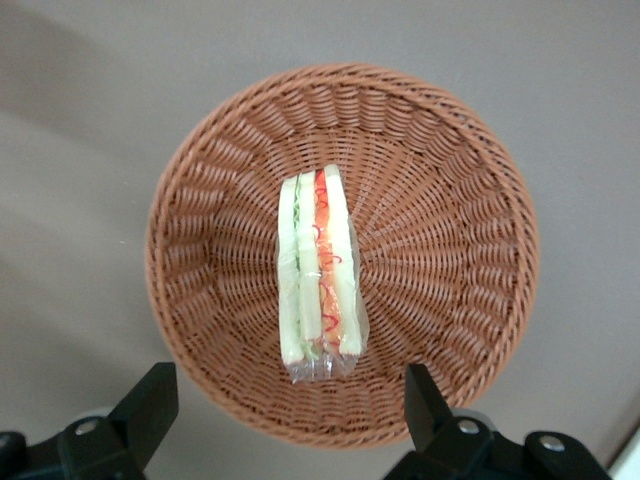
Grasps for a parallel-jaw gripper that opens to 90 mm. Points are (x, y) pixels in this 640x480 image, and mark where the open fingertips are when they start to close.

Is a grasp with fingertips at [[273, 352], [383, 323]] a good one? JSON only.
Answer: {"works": true}

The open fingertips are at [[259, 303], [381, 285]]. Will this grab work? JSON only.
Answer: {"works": true}

